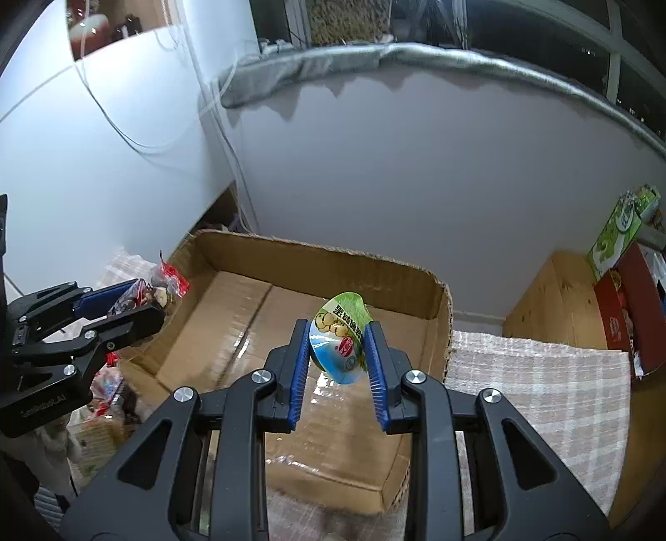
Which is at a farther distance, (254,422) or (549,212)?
(549,212)

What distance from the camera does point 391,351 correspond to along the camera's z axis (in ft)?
0.314

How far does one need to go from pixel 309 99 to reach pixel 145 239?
18.39 inches

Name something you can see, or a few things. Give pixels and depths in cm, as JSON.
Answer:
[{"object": "red-edged packet", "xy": [167, 281], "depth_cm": 12.9}, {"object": "small round snack cup", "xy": [339, 346], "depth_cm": 10.9}]

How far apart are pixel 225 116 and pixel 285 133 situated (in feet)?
0.596

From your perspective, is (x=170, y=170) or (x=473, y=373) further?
(x=170, y=170)

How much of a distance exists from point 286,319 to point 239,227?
0.655 m

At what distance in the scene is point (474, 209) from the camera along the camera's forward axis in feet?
1.761

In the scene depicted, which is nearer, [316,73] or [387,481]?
[387,481]

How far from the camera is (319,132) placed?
52.3cm

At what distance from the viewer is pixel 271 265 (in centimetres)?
23.9

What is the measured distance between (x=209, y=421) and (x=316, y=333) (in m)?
0.061

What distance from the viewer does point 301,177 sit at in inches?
25.04

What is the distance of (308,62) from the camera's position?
1.293ft

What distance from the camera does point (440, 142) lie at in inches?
17.74

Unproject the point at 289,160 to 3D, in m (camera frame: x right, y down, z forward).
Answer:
(-0.113, -0.259, 0.605)

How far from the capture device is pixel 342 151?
0.544m

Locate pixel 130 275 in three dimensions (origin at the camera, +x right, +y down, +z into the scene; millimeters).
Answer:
(-320, 19, 310)
